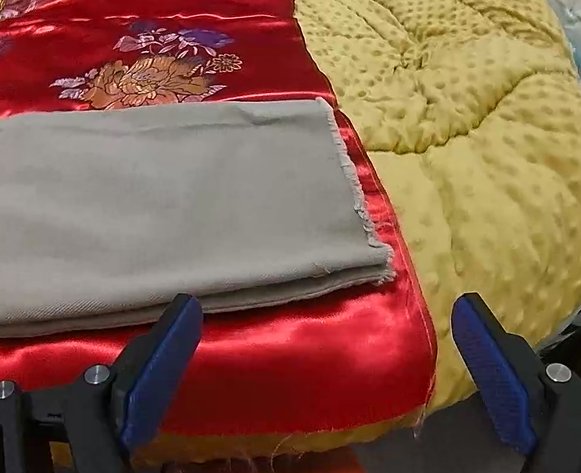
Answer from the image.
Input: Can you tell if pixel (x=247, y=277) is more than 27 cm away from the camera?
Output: nope
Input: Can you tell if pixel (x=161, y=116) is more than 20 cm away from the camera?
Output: yep
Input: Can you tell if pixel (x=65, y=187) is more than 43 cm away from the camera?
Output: nope
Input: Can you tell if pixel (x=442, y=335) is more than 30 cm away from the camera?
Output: nope
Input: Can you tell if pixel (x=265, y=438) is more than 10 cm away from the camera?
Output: yep
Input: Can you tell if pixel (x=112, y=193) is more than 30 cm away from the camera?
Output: nope
